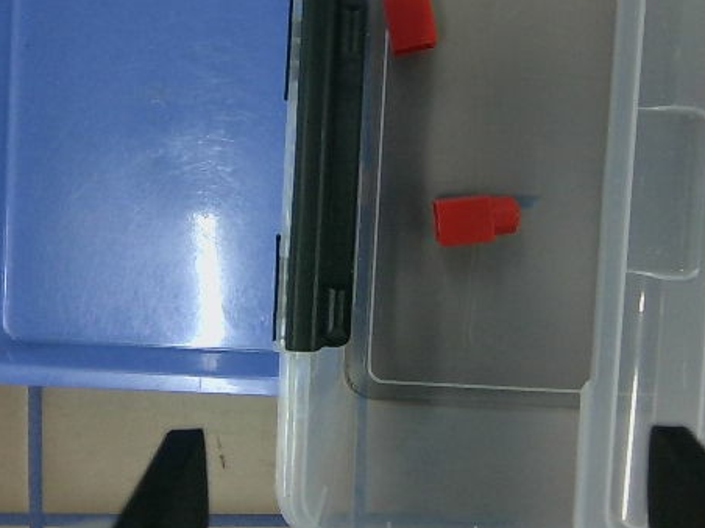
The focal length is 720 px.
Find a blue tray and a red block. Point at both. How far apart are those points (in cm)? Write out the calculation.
Blue tray: at (119, 150), depth: about 52.2 cm
Red block: at (410, 24), depth: about 48.9 cm
Gap across the image: about 22.6 cm
Depth gap = 52.2 - 48.9 = 3.3 cm
Straight-line distance = sqrt(gap across the image^2 + depth gap^2) = sqrt(22.6^2 + 3.3^2) = 22.8 cm
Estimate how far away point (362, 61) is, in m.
0.362
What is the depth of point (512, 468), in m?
0.528
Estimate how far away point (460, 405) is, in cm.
52.7
